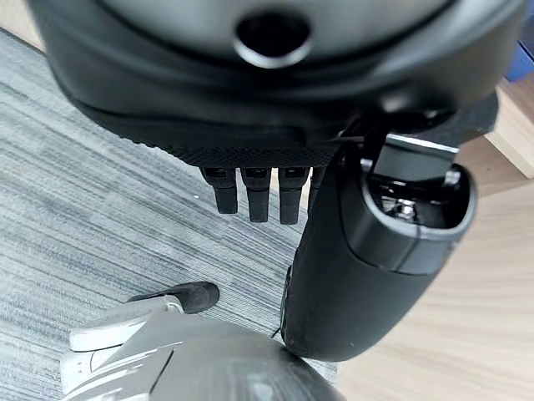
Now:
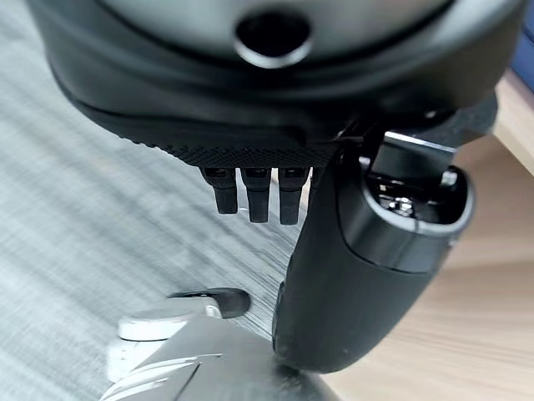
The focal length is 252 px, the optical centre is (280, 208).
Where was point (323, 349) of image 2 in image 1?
on the gripper
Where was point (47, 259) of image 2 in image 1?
out of view
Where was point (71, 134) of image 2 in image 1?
out of view
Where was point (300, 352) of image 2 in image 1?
on the gripper
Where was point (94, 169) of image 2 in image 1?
[23, 178]
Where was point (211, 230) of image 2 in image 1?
[172, 224]
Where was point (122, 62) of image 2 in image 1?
on the gripper
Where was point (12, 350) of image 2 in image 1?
out of view
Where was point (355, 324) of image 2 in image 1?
on the gripper
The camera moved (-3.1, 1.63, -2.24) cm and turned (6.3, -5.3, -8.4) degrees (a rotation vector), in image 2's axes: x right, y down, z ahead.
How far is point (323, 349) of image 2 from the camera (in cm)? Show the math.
Same point in image 1: it moves with the camera, so can't triangulate
Estimated depth ≈ 8.8 cm
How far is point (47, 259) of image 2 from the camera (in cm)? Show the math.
Same point in image 1: out of view, so can't triangulate
Estimated depth ≈ 49.0 cm
